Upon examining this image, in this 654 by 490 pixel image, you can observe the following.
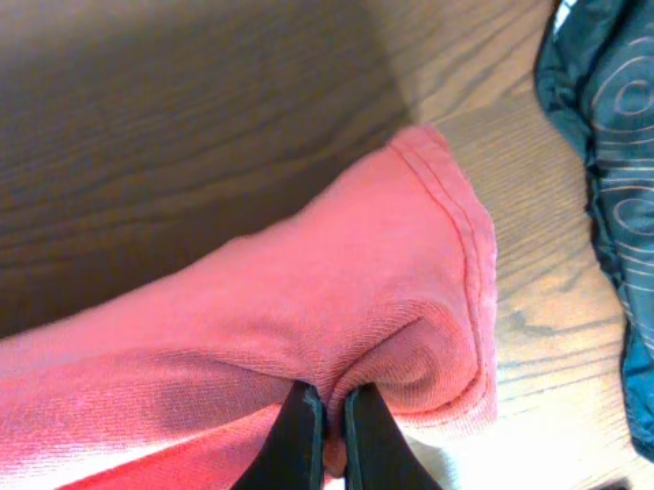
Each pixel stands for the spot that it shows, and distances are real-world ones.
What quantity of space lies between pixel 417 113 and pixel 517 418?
0.29 m

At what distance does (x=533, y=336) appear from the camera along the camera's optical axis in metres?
0.40

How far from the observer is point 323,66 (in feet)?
1.18

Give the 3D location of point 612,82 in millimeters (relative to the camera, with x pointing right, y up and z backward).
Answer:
(220, 126, -334)

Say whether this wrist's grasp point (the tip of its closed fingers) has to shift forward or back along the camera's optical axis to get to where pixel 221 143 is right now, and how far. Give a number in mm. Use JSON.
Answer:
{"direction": "forward", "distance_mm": 271}

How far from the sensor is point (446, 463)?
0.41 metres

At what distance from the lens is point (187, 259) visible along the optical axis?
0.38 metres

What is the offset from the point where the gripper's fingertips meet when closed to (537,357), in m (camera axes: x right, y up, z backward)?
(0.191, -0.068, -0.305)

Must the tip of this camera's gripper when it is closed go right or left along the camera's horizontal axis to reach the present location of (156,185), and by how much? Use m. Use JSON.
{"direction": "left", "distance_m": 0.144}

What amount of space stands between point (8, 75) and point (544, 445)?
0.57 m

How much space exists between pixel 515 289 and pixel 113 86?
0.38 m

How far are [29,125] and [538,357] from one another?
482 mm

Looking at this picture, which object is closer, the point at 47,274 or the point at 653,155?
the point at 653,155

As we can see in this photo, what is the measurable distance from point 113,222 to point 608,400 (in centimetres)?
47.4

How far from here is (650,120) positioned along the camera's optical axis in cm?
33.3

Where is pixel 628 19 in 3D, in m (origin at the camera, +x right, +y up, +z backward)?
(0.226, 0.169, -0.324)

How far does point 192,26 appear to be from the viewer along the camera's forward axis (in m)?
0.35

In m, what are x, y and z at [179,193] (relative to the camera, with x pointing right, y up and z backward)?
(-0.124, 0.043, -0.372)

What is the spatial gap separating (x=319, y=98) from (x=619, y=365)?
36.3 cm

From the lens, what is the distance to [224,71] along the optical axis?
1.174 feet

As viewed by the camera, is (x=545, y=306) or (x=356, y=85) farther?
(x=545, y=306)

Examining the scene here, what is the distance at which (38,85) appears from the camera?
35.6 centimetres

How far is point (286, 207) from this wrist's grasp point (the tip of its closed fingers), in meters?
0.29

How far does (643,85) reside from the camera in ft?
1.08
